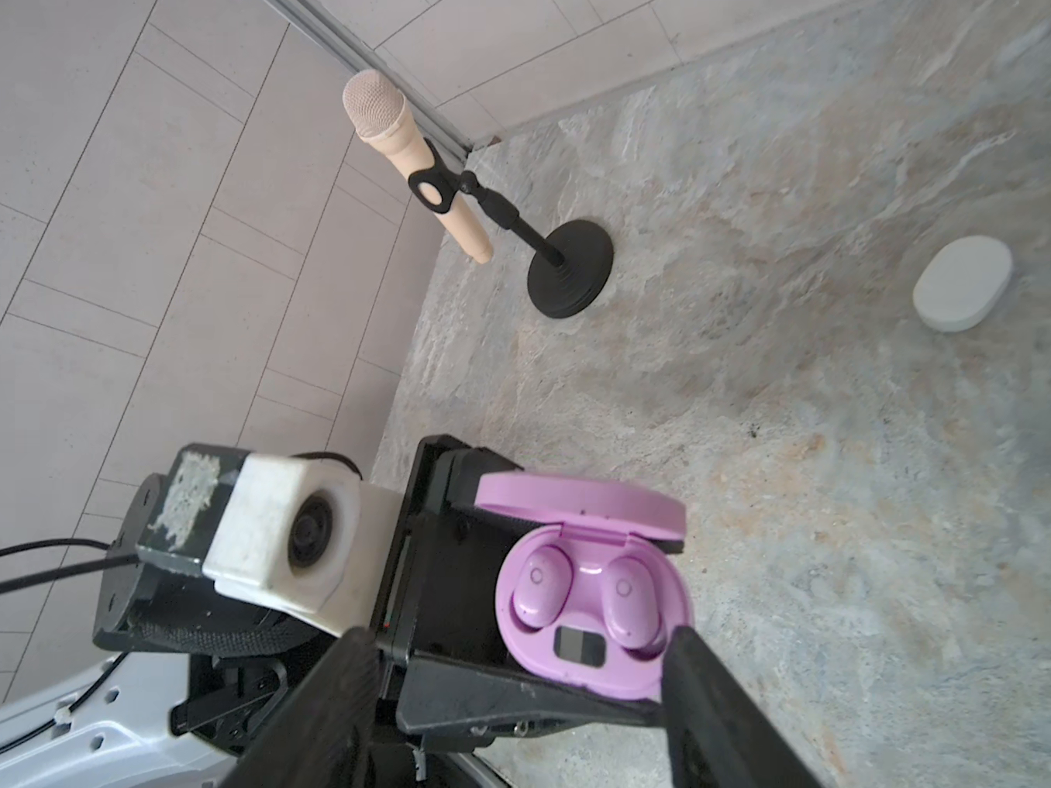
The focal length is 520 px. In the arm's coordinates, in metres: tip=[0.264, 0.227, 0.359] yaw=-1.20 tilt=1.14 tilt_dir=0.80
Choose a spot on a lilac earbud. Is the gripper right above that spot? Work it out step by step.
Lilac earbud: pixel (543, 586)
Going straight down, the gripper lands at: (893, 665)
Offset right in the image ≈ -0.027 m
Offset up in the image ≈ 0.016 m
Image right, in the arm's axes = (cos(yaw), sin(yaw)) = (cos(-1.20), sin(-1.20)) = (0.362, -0.932)
Image up, in the arm's axes = (-sin(yaw), cos(yaw)) = (0.932, 0.362)
Move = offset right * image right + offset up * image up = -0.027 * (0.362, -0.932) + 0.016 * (0.932, 0.362) = (0.005, 0.031) m
New position = tip + move = (0.264, 0.227) + (0.005, 0.031) = (0.269, 0.258) m
Distance to move = sqrt(0.005^2 + 0.031^2) = 0.031 m
Lined up (within 0.02 m)? 0.031 >= 0.02, so no
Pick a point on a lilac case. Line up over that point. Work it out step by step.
Lilac case: pixel (605, 518)
Going straight down, the gripper lands at: (893, 665)
Offset right in the image ≈ -0.002 m
Offset up in the image ≈ 0.029 m
Image right, in the arm's axes = (cos(yaw), sin(yaw)) = (cos(-1.20), sin(-1.20)) = (0.362, -0.932)
Image up, in the arm's axes = (-sin(yaw), cos(yaw)) = (0.932, 0.362)
Move = offset right * image right + offset up * image up = -0.002 * (0.362, -0.932) + 0.029 * (0.932, 0.362) = (0.026, 0.012) m
New position = tip + move = (0.264, 0.227) + (0.026, 0.012) = (0.290, 0.239) m
Distance to move = sqrt(0.026^2 + 0.012^2) = 0.029 m
Lined up already (within 0.02 m)? 0.029 >= 0.02, so no
